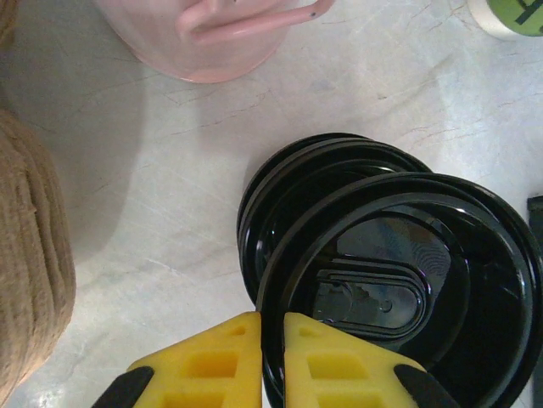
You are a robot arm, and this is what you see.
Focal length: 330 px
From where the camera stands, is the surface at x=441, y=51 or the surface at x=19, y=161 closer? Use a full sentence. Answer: Of the surface at x=441, y=51 and the surface at x=19, y=161, the one in front from the camera's view is the surface at x=19, y=161.
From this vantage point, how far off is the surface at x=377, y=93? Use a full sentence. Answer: The estimated depth of the surface at x=377, y=93 from the camera is 17.6 cm.
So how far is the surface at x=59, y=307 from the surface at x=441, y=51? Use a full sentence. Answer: Taking depth into account, the surface at x=59, y=307 and the surface at x=441, y=51 are 21.2 cm apart.
